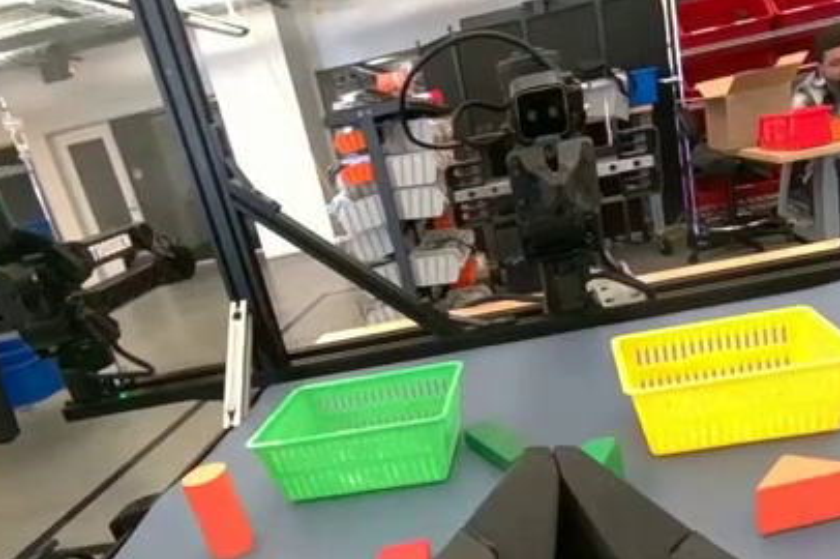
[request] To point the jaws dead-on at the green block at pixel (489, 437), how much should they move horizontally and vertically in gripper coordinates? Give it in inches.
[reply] left: 0.3 inches and down: 7.0 inches
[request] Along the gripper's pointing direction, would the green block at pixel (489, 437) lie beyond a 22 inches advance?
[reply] nope
